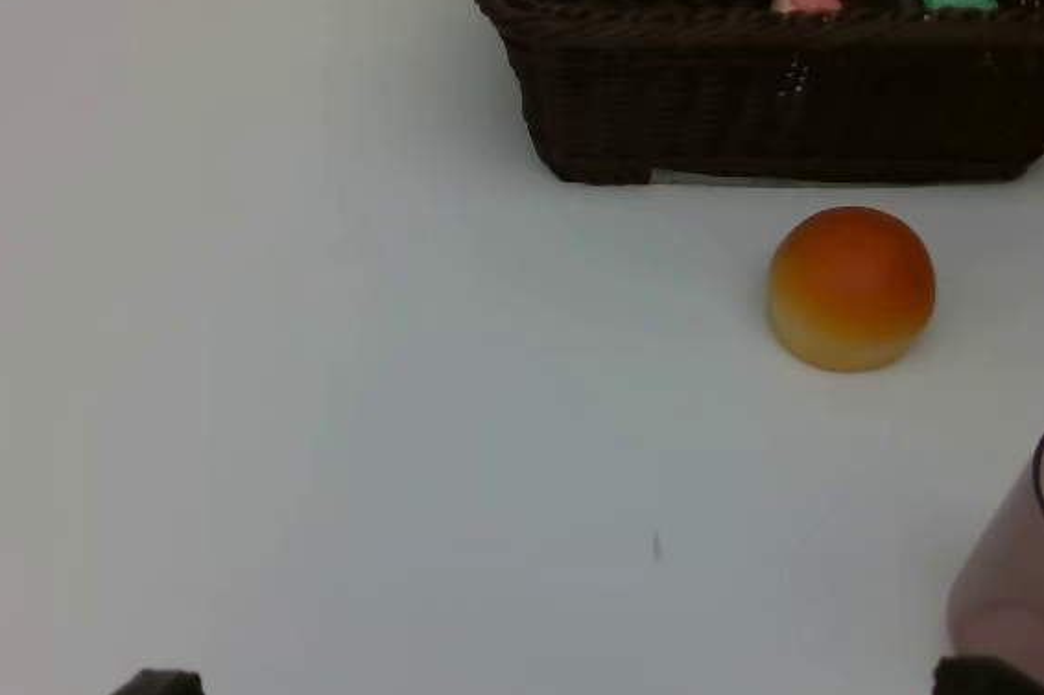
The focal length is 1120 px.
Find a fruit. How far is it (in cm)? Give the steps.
Pixel: (853, 288)
Opposite edges: (768, 289), (936, 289)
Span in pixels = 936 - 768 = 168 px
Real span ~ 6.6 cm
Depth = focal length * real span / span in pixels = 1120 * 6.6 / 168 = 44.0 cm
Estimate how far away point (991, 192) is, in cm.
52.6
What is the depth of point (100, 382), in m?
0.457
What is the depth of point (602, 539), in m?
0.417
